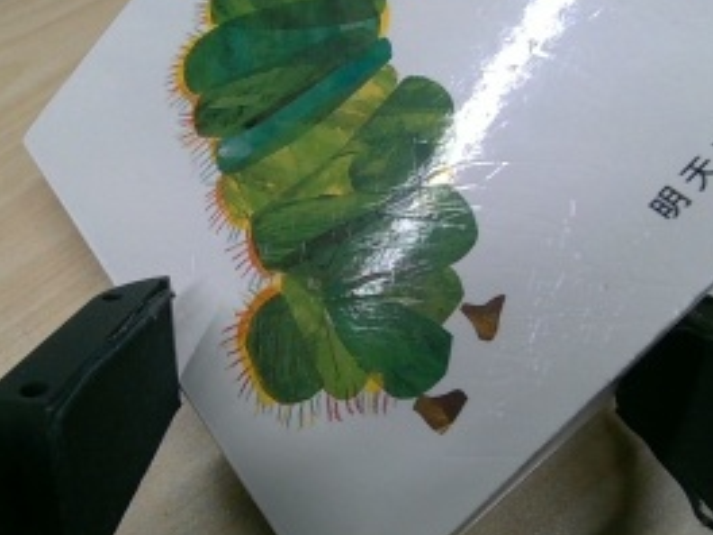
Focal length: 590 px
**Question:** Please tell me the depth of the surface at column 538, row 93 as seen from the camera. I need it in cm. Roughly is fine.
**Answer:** 8 centimetres

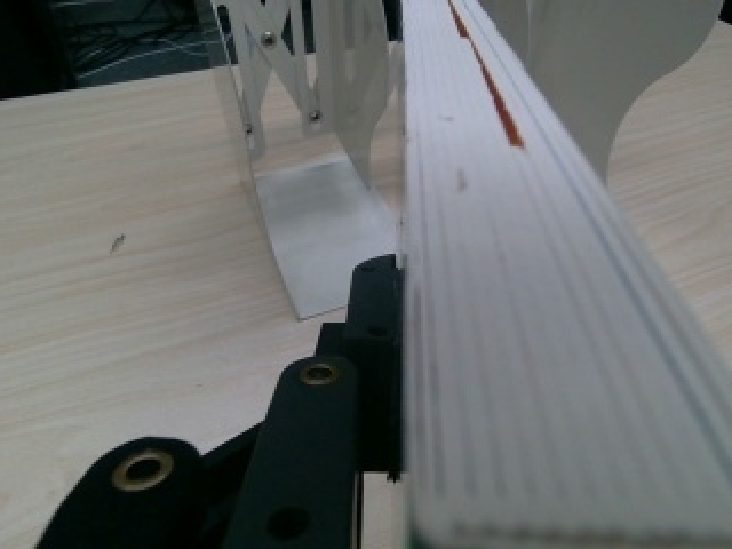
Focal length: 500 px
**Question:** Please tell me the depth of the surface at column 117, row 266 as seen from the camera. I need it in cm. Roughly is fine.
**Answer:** 30 centimetres

